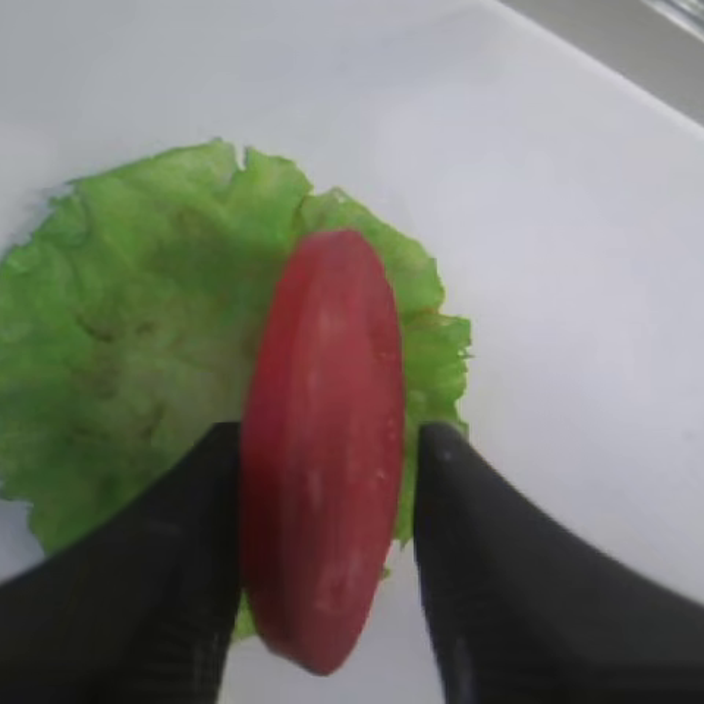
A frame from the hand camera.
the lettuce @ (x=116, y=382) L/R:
left
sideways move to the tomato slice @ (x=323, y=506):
left 0.002m
